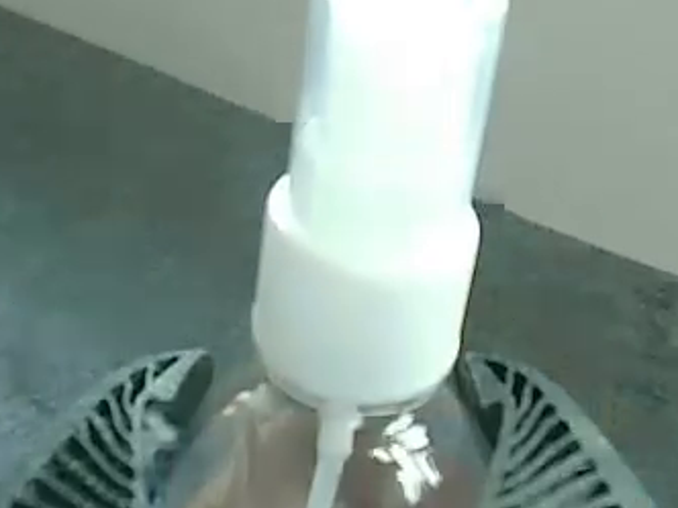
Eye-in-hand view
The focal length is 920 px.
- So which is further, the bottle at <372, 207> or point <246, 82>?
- point <246, 82>
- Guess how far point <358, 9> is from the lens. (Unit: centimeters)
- about 8.0 cm
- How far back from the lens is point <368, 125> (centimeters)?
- about 8.4 cm
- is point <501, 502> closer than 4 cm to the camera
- no
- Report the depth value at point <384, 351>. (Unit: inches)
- about 3.8 in
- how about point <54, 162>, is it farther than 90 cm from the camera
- no
